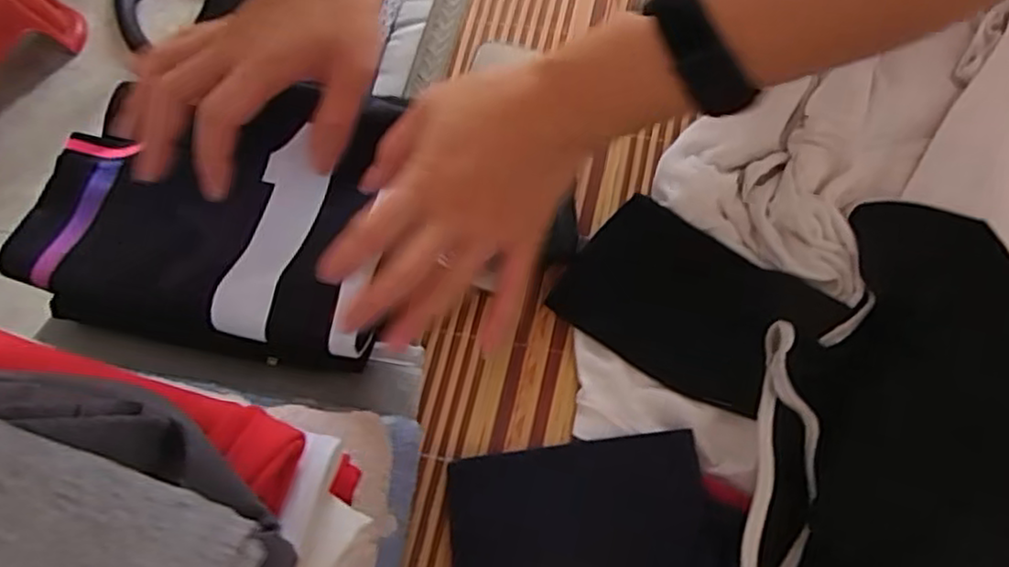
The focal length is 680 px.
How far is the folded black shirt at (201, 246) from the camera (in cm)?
39.3
